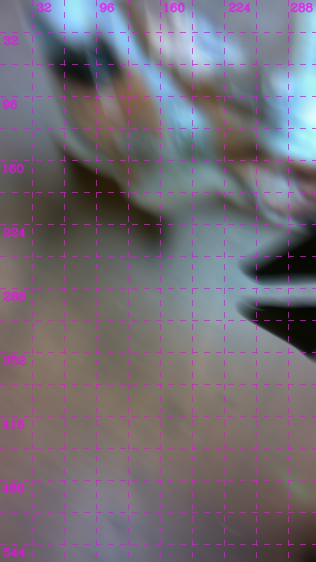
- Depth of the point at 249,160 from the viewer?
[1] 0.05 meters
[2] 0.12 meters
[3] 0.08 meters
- [2] 0.12 meters
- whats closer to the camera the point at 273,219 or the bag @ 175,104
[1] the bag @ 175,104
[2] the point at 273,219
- [1] the bag @ 175,104
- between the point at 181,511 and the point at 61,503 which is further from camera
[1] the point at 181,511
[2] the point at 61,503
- [1] the point at 181,511
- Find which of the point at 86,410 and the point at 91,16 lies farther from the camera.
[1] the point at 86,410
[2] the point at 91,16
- [1] the point at 86,410
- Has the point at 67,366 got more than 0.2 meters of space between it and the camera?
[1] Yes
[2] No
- [2] No
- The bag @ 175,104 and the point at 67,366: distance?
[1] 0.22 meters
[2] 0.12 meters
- [2] 0.12 meters
